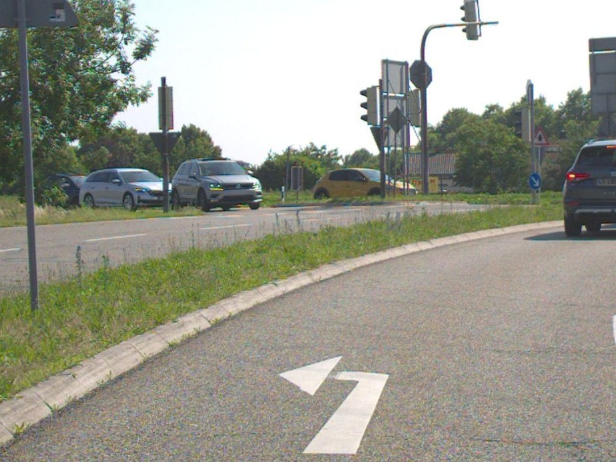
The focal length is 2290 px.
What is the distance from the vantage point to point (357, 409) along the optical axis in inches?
498

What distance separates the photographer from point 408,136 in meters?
69.2

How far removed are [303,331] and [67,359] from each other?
4.08 meters

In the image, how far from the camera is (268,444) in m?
11.2

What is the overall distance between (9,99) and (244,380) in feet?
109

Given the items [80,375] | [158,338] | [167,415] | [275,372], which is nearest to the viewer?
[167,415]

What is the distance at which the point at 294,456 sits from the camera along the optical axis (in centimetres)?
1088

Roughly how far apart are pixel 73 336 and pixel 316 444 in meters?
4.50

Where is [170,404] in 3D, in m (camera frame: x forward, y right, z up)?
(12.87, -0.77, -0.97)

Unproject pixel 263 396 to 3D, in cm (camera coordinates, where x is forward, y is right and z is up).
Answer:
(1339, -26, -96)

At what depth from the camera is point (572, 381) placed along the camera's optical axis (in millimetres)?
14322

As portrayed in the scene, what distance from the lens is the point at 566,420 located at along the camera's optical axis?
1237cm

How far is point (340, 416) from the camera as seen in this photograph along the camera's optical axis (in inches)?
484

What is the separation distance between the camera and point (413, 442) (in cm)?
1143

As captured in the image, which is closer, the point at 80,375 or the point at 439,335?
the point at 80,375

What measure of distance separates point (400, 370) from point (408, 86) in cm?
5464

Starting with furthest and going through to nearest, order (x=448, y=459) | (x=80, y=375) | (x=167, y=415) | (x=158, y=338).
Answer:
1. (x=158, y=338)
2. (x=80, y=375)
3. (x=167, y=415)
4. (x=448, y=459)

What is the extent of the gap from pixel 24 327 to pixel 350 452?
18.3ft

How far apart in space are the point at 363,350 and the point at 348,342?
0.50m

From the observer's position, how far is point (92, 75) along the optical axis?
47003 millimetres

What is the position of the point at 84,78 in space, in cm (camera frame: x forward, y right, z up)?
(4698, -460, 312)

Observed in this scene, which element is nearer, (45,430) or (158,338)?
(45,430)

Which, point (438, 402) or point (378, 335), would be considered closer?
point (438, 402)
